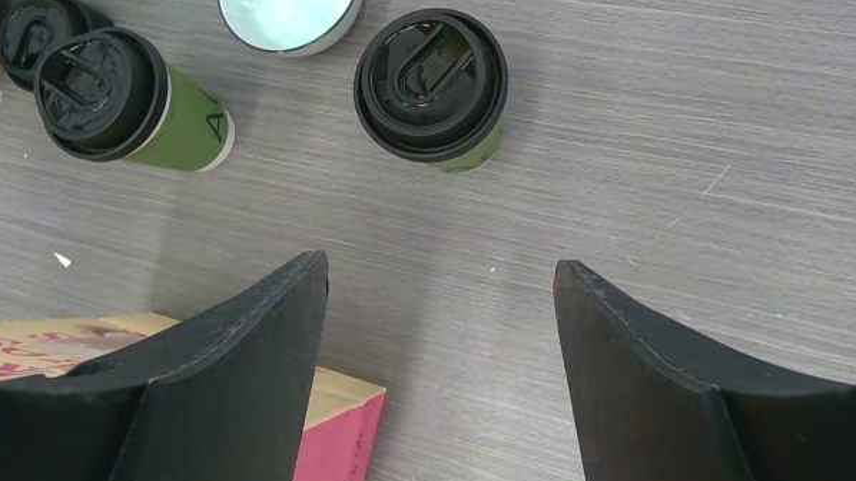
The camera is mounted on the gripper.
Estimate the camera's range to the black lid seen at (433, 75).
~31cm
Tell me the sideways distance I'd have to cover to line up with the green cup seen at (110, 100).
left 21cm
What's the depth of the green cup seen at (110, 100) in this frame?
~34cm
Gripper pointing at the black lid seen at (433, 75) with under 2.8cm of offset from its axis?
no
